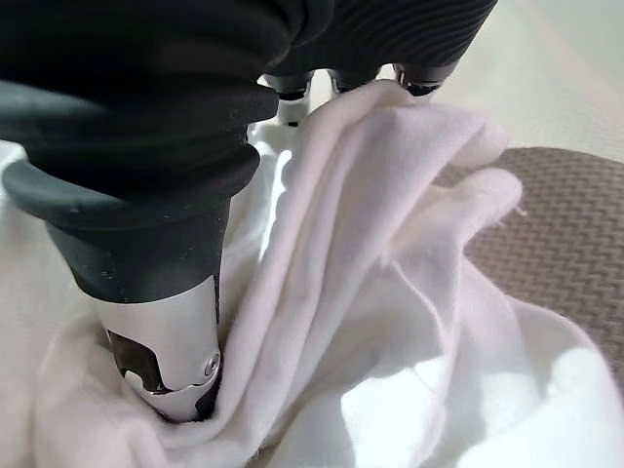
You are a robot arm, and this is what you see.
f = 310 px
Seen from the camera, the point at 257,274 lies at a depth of 84 mm.
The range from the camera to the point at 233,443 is 81 mm.
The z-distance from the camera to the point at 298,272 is 84 mm.
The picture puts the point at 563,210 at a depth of 122 mm.
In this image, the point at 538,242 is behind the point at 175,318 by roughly 56 mm.
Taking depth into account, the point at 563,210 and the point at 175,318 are 144 mm apart.
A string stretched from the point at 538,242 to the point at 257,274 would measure 110 mm.
